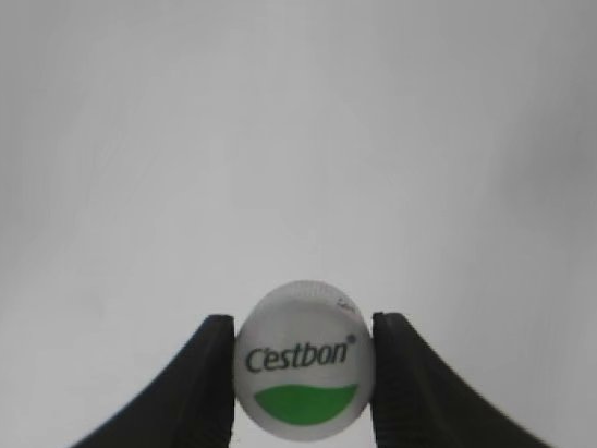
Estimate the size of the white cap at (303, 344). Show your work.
Physical size ≈ 3.3 cm
Opposite edges: (303, 280), (303, 440)
Apparent size = 440 − 280 = 160 px
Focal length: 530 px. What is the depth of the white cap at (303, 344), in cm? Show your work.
Depth = focal length × physical size / apparent size = 530 × 3.3 / 160 = 10.9 cm
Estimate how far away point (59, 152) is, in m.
0.240
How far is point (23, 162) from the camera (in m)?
0.242
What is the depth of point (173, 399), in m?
0.083
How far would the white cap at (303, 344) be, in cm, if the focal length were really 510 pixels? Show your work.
Depth = focal length × physical size / apparent size = 510 × 3.3 / 160 = 10.5 cm
